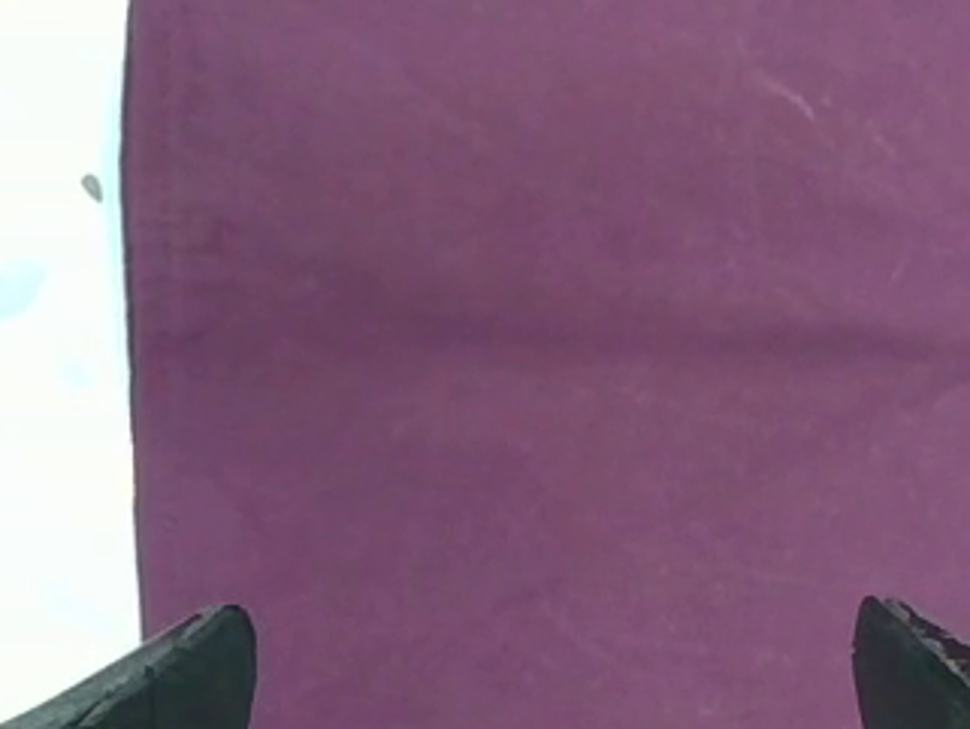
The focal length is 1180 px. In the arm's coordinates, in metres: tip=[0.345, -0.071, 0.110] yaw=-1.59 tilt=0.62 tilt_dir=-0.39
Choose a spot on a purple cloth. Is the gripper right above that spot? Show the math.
Purple cloth: at (672, 252)
Going straight down, the gripper lands at: (453, 418)
Offset right in the image ≈ 0.045 m
Offset up in the image ≈ 0.032 m
Image right, in the arm's axes = (cos(yaw), sin(yaw)) = (cos(-1.59), sin(-1.59)) = (-0.019, -1.000)
Image up, in the arm's axes = (-sin(yaw), cos(yaw)) = (1.000, -0.019)
Move = offset right * image right + offset up * image up = 0.045 * (-0.019, -1.000) + 0.032 * (1.000, -0.019) = (0.031, -0.046) m
Goal = tip + move = (0.345, -0.071) + (0.031, -0.046) = (0.376, -0.117) m
Distance to move = sqrt(0.031^2 + (-0.046)^2) = 0.055 m
Lined up (within 0.02 m)? 0.055 >= 0.02, so no
